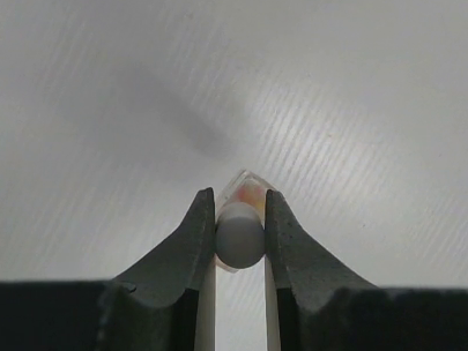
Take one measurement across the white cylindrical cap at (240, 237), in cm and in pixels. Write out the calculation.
Actual size: about 1.8 cm
Endpoints: (240, 202), (240, 268)
Size in the image = 268 - 202 = 66 px
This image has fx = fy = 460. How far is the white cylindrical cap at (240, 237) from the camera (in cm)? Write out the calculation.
Distance = focal length * actual size / size in the image = 460 * 1.8 / 66 = 12.5 cm
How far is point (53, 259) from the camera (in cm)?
24.3
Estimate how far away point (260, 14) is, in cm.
23.0
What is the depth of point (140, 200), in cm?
24.1
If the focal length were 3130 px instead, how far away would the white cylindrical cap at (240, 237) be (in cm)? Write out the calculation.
Distance = focal length * actual size / size in the image = 3130 * 1.8 / 66 = 85.4 cm
